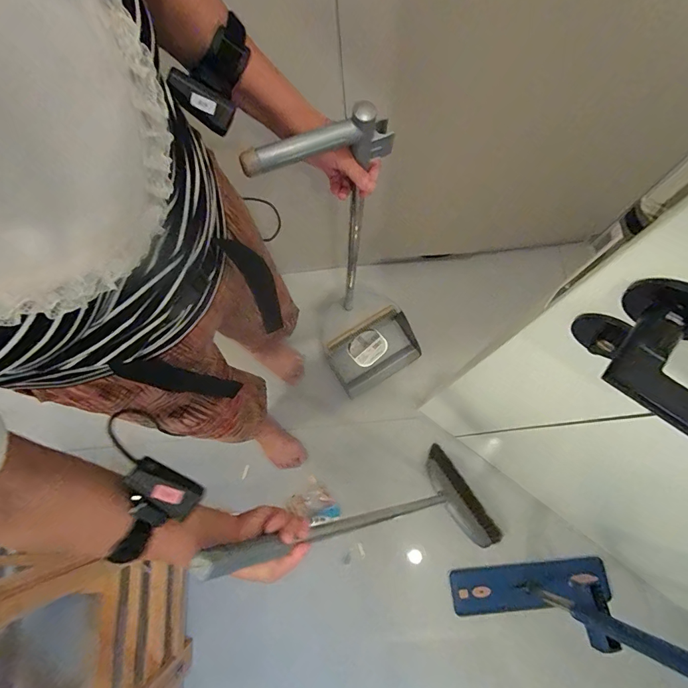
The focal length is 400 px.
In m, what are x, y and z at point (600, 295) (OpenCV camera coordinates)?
(0.195, -0.036, 0.302)

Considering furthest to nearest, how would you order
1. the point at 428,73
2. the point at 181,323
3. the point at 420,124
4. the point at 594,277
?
the point at 420,124
the point at 428,73
the point at 181,323
the point at 594,277

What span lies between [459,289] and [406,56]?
0.71 meters

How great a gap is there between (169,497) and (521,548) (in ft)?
3.72

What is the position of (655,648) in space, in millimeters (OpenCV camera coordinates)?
(523, 511, 667)

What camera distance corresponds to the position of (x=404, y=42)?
2.549ft

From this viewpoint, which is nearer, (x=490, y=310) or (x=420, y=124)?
(x=420, y=124)

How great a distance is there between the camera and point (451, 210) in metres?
1.08

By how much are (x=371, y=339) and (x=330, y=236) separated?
0.37 meters

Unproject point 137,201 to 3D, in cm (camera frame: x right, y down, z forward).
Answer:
(-13.1, -9.1, 25.3)

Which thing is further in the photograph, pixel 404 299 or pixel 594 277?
pixel 404 299

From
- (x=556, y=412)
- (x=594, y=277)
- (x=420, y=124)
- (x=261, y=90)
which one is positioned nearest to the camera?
(x=594, y=277)

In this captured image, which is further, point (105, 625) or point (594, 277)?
point (105, 625)

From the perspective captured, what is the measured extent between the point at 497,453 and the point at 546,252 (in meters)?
0.59

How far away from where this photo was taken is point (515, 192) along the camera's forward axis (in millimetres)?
937

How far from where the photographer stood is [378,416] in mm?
1311

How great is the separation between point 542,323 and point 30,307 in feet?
1.25

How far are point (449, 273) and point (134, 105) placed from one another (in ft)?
4.02

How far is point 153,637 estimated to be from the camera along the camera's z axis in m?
1.09

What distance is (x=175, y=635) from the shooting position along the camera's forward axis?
109.9 centimetres

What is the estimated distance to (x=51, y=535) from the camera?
33.7 centimetres

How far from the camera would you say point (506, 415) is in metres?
0.67

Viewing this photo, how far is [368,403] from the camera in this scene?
4.359 feet
